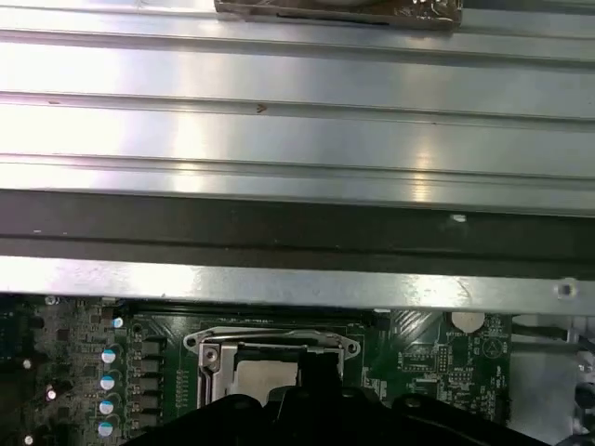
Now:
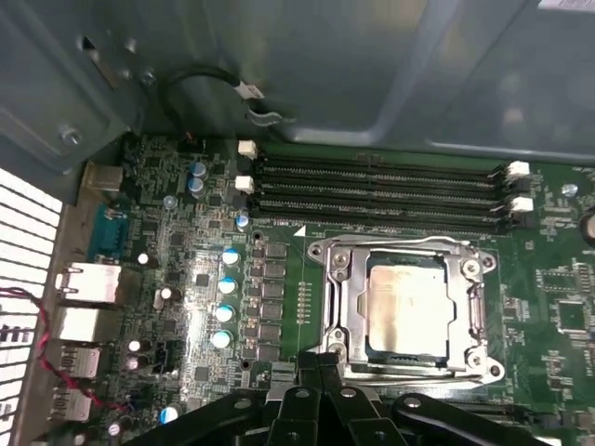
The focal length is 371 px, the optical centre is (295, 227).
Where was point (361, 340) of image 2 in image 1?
hidden
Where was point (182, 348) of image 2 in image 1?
[77, 431]
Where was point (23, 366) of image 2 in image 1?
out of view
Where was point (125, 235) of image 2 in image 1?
[15, 332]
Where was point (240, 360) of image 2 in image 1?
[127, 438]
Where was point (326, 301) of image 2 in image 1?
[200, 389]
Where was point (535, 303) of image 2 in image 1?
[394, 383]
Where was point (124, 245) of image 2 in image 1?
[14, 342]
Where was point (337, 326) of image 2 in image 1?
hidden
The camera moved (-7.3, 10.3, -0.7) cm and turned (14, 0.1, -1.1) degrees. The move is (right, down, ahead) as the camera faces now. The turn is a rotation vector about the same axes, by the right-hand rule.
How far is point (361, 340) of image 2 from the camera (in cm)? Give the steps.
Match in image 1: hidden, so can't triangulate
Estimated depth ≈ 18.2 cm
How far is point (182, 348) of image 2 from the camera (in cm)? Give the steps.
Match in image 1: (77, 431)
Lens distortion: small
Corrected for the turn = (77, 431) rotated by (-14, -0.1, 1.1) degrees = (28, 565)
Disparity in y = 565 − 348 = 217 px
Pixels from centre = 565 − 227 = 338 px
Depth = (focal length × move down − pixels from centre × move ahead) / disparity = (371 × 10.3 − 338 × (-0.7)) / 217 = (3821.3 − (-236.6)) / 217 = 4057.9 / 217 = 18.7 cm
